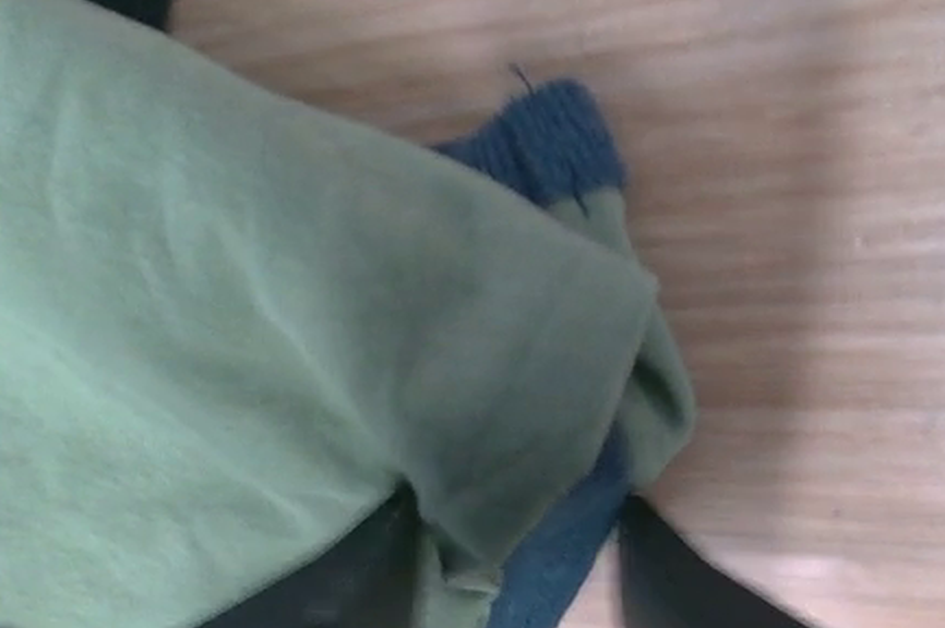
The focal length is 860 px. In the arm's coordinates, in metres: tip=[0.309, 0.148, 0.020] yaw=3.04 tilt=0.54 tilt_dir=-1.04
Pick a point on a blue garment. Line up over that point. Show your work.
Blue garment: at (548, 149)
Where the gripper would land: (513, 514)
Gap right in the picture ≈ 0.005 m
Gap up in the picture ≈ 0.062 m
Picture right, in the arm's axes = (cos(yaw), sin(yaw)) = (cos(3.04), sin(3.04)) = (-0.995, 0.101)
Picture up, in the arm's axes = (-sin(yaw), cos(yaw)) = (-0.101, -0.995)
Move = gap right × picture right + gap up × picture up = 0.005 × (-0.995, 0.101) + 0.062 × (-0.101, -0.995) = (-0.011, -0.061) m
Goal = tip + move = (0.309, 0.148) + (-0.011, -0.061) = (0.298, 0.087) m
Distance to move = √((-0.011)² + (-0.061)²) = 0.062 m
Already lined up (within 0.02 m)? 0.062 ≥ 0.02, so no
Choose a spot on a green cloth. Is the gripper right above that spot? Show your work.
Green cloth: at (164, 315)
Where the gripper would land: (513, 514)
Gap right in the picture ≈ -0.063 m
Gap up in the picture ≈ 0.031 m
Picture right, in the arm's axes = (cos(yaw), sin(yaw)) = (cos(3.04), sin(3.04)) = (-0.995, 0.101)
Picture up, in the arm's axes = (-sin(yaw), cos(yaw)) = (-0.101, -0.995)
Move = gap right × picture right + gap up × picture up = -0.063 × (-0.995, 0.101) + 0.031 × (-0.101, -0.995) = (0.060, -0.037) m
Goal = tip + move = (0.309, 0.148) + (0.060, -0.037) = (0.369, 0.111) m
Distance to move = √(0.060² + (-0.037)²) = 0.070 m
Lined up (within 0.02 m)? 0.070 ≥ 0.02, so no
